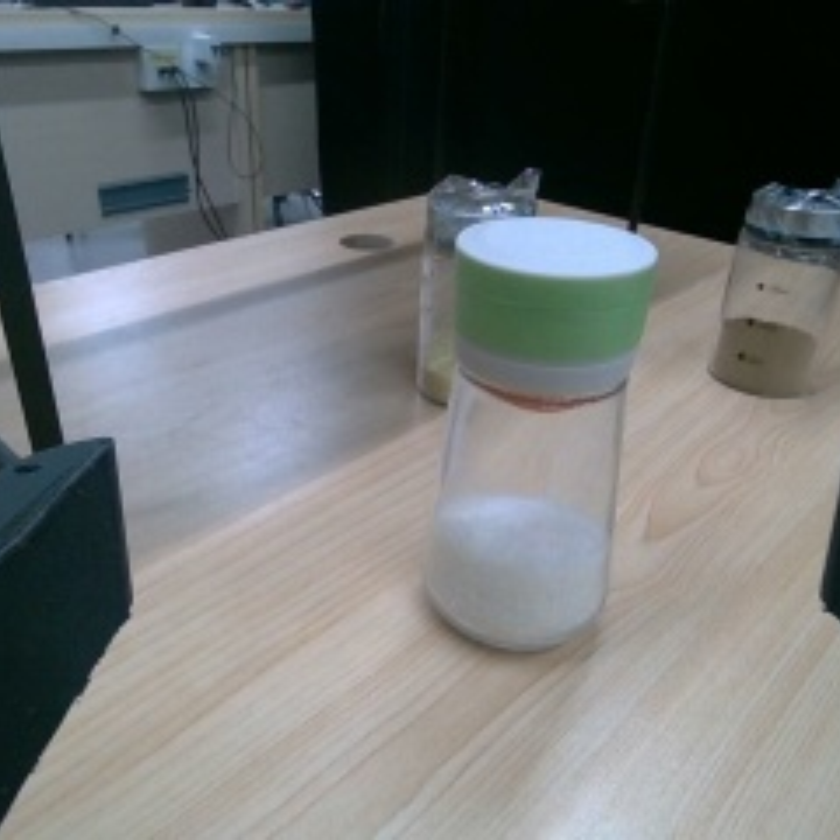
would the green-and-white lid near (554, 278) be more than 1 inch across
Return a boolean. Answer: True
farther from camera: the green-and-white lid near (554, 278) or the foil-covered lid near (796, 215)? Answer: The foil-covered lid.
How far is the green-and-white lid near (554, 278) away from the foil-covered lid near (796, 215)? Answer: 12.4 inches.
